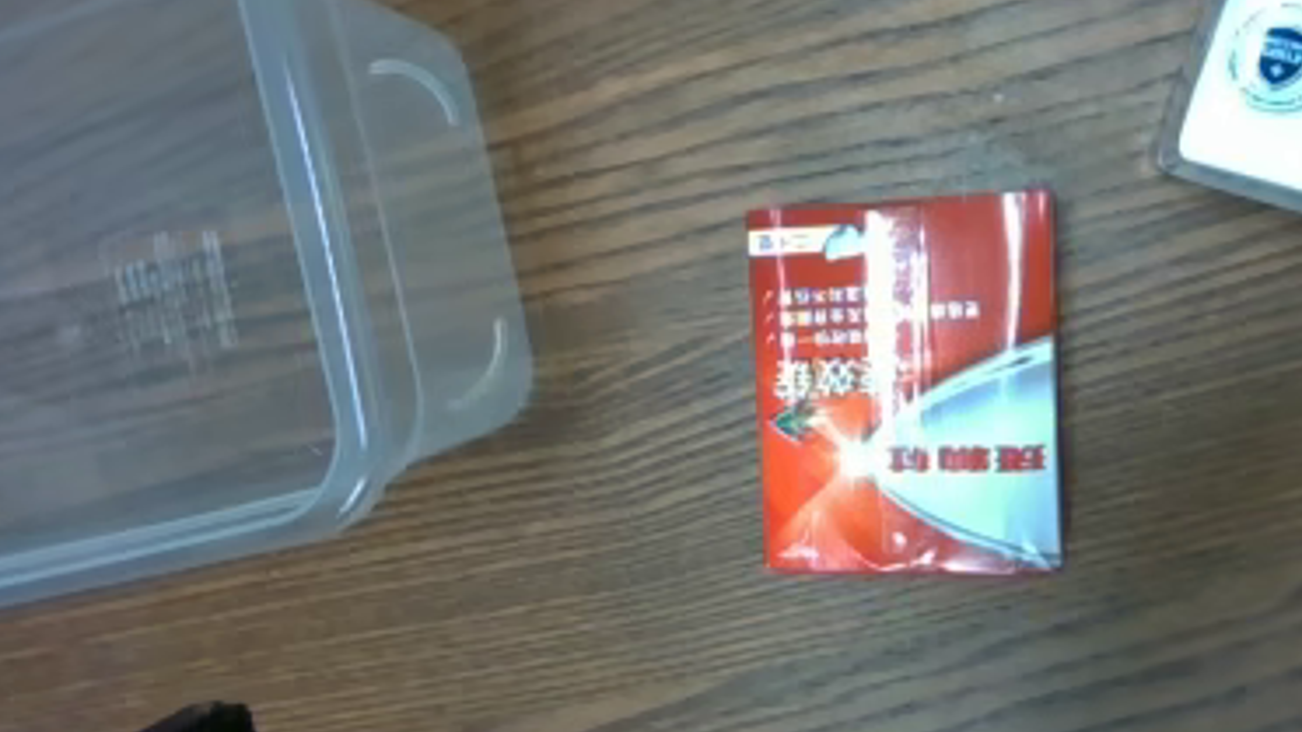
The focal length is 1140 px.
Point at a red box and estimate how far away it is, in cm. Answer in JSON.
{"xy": [904, 288], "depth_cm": 25.9}
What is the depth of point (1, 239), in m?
0.35
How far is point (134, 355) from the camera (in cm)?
34.6
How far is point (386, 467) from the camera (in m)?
0.23
